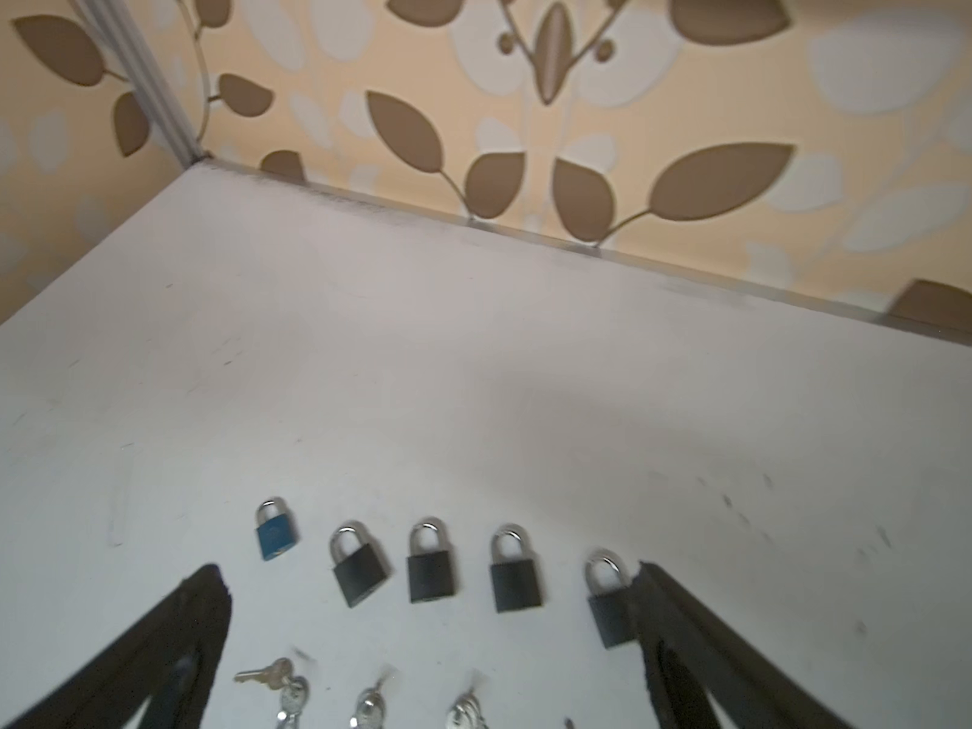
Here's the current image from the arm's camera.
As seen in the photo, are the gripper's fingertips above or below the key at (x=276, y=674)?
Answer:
above
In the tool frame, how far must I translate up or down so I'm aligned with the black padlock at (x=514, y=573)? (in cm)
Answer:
down: 17.2
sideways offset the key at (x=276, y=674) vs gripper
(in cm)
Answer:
left: 10.3
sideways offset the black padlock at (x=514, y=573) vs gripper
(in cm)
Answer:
right: 6.2
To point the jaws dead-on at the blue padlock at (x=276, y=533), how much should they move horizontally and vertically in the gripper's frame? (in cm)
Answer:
left: 12.0 / down: 17.8
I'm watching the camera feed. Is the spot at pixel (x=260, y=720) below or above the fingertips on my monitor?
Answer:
below
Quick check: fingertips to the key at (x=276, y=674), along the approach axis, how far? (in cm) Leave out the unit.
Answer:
9.6
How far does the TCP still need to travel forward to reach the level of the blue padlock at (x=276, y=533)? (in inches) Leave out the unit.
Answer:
6.7
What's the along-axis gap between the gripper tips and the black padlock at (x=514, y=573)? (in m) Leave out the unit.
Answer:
0.131
